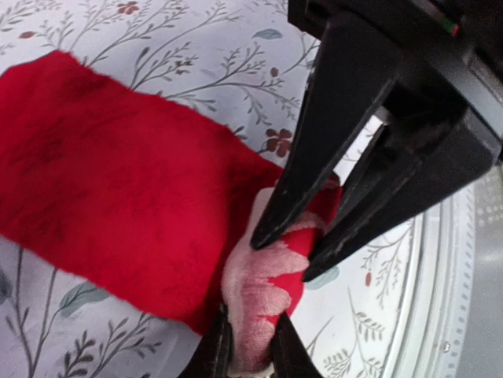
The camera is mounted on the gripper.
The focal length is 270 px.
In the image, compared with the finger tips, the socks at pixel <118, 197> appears higher.
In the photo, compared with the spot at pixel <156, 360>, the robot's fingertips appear higher.
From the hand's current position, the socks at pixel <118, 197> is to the left.
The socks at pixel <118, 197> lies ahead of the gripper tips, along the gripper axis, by 0.7 inches.
